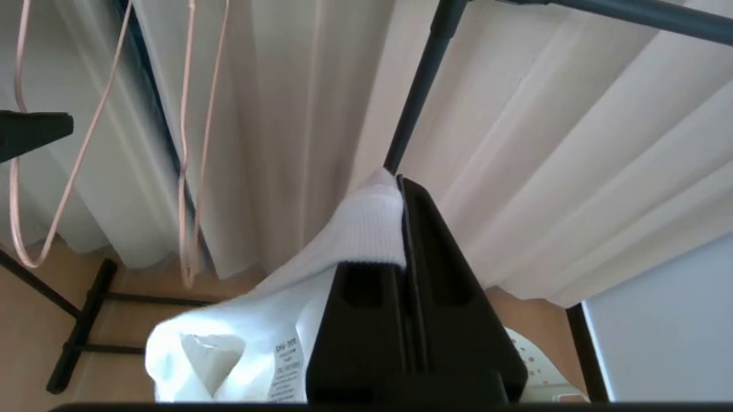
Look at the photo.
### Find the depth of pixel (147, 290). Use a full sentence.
The z-distance from the camera to pixel (147, 290) is 1.24 m.

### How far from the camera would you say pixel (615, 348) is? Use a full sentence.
The picture puts pixel (615, 348) at a depth of 1.26 m.

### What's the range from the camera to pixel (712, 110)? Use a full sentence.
The scene depth at pixel (712, 110) is 0.64 m.

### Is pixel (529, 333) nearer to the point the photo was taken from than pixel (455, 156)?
No.

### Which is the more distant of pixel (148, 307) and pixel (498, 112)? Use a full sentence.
Of pixel (148, 307) and pixel (498, 112), the one with the larger depth is pixel (148, 307).

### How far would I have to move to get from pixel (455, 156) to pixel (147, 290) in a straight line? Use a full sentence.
A string stretched from pixel (455, 156) to pixel (147, 290) would measure 1.10 m.

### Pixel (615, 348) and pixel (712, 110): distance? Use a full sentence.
The real-world distance between pixel (615, 348) and pixel (712, 110) is approximately 0.94 m.

